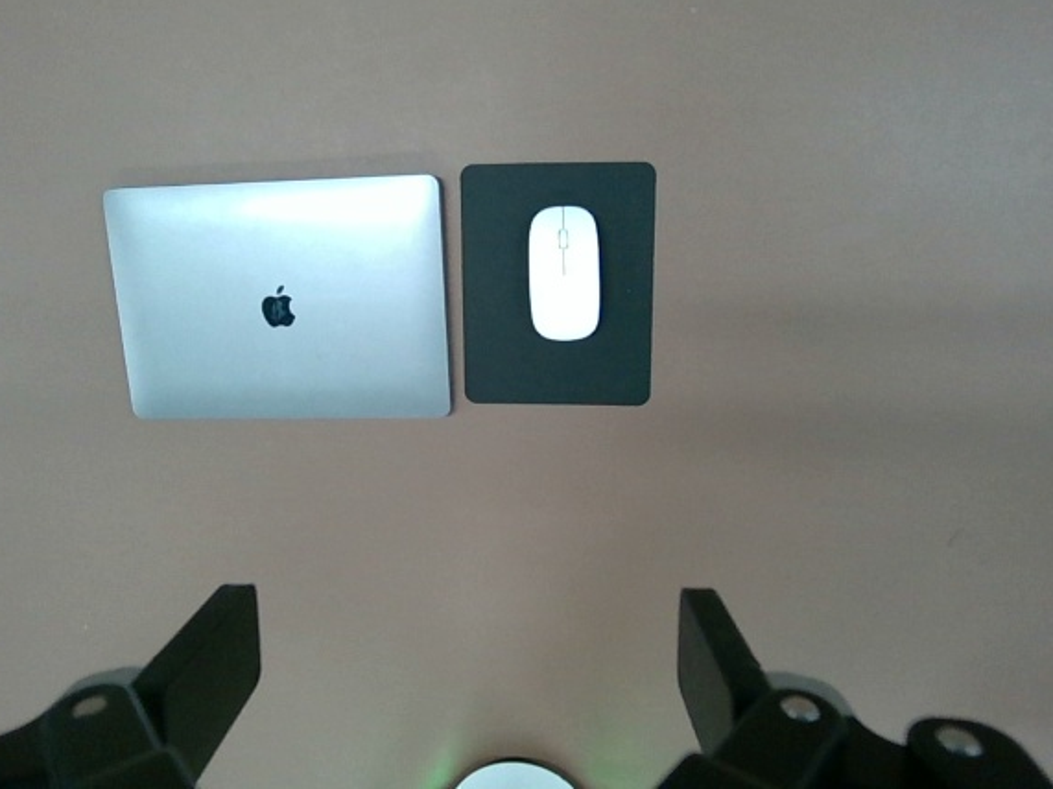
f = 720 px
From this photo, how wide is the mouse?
2.2 inches
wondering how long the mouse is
4.4 inches
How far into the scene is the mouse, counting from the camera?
23.2 inches
